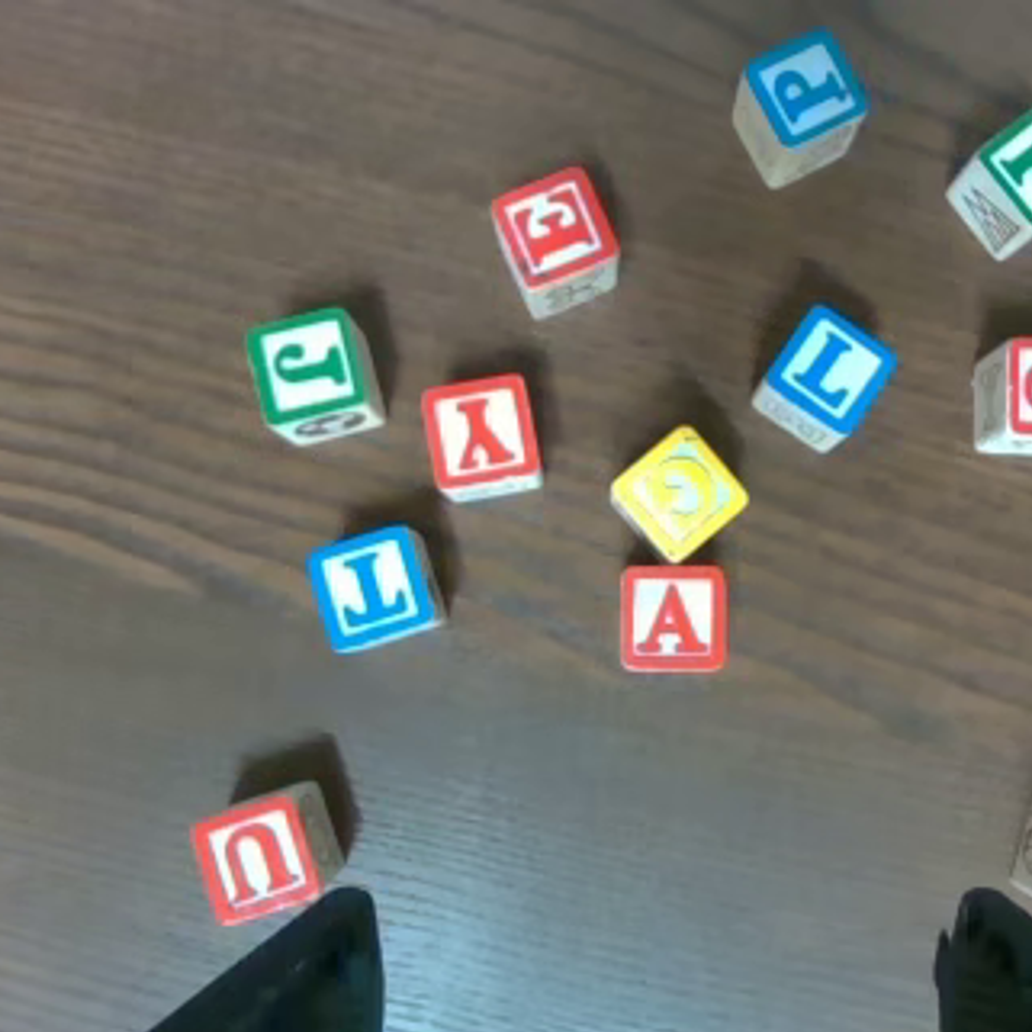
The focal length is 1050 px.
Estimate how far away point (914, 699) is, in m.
0.34
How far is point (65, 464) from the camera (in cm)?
32.5
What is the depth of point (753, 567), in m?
0.34
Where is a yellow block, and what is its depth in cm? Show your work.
Pixel: (679, 496)
Edges: (643, 455), (712, 536)
Size in pixels = √((712 - 643)² + (536 - 455)²) = 106 px
Real size ≈ 3.1 cm
Depth = focal length × real size / size in pixels = 1050 × 3.1 / 106 = 30.7 cm
